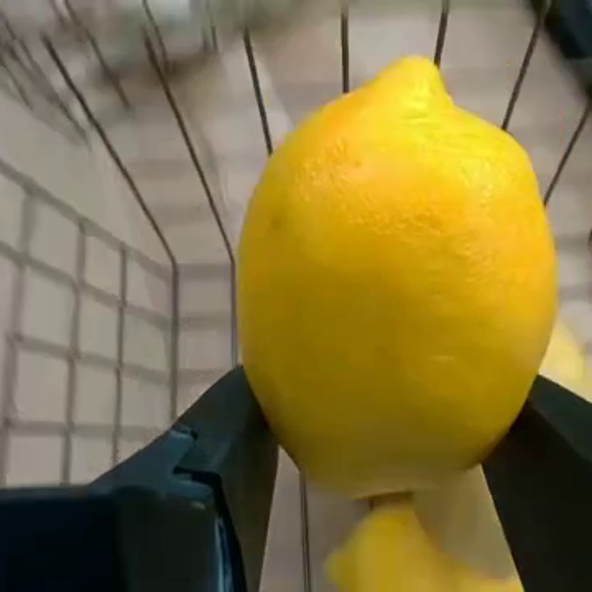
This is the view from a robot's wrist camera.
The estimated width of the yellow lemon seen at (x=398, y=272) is 4.9cm.
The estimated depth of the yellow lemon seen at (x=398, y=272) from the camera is 6.8cm.
